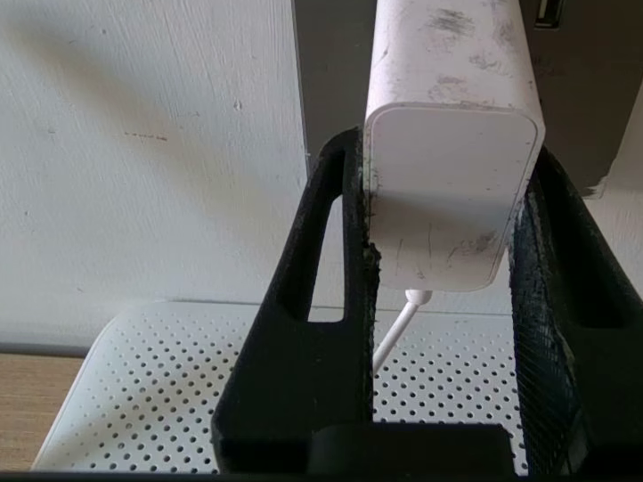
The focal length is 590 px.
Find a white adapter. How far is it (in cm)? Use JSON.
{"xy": [451, 126], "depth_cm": 9.8}
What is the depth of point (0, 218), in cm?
19.8
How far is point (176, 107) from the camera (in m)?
0.166
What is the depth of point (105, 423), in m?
0.178
